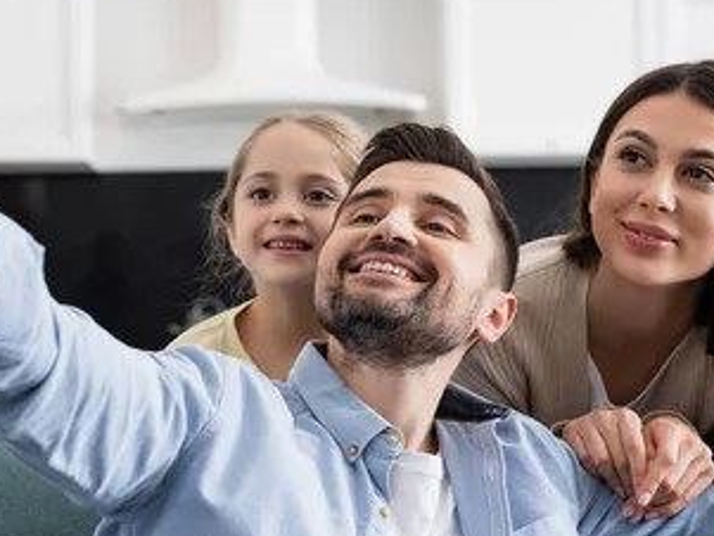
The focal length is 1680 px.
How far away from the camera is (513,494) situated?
1734mm

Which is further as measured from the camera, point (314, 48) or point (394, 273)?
point (314, 48)

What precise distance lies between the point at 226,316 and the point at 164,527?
42.0 inches

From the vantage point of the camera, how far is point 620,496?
182 centimetres

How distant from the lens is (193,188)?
515 cm

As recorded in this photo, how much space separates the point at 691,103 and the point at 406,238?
0.56m

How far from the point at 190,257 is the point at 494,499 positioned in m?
3.54

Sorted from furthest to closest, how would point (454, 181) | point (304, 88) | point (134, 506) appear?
point (304, 88)
point (454, 181)
point (134, 506)

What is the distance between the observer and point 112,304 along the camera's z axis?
5186mm

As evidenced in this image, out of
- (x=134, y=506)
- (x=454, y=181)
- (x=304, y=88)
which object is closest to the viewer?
(x=134, y=506)

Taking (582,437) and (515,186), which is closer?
(582,437)

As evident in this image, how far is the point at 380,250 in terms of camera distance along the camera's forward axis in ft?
5.48

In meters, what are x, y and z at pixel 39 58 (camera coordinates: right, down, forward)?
(-0.93, -0.61, 4.90)

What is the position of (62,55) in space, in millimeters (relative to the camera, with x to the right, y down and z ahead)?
(-859, -620, 4899)

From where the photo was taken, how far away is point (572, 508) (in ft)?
5.84

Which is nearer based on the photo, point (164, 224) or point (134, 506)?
point (134, 506)

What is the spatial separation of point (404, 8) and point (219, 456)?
151 inches

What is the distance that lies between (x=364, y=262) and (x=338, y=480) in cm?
21

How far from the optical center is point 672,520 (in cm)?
183

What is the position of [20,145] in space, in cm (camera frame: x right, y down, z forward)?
(-98, -35, 487)

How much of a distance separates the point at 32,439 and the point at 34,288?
14 centimetres

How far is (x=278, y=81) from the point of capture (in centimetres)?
487

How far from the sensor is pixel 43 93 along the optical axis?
16.0 feet
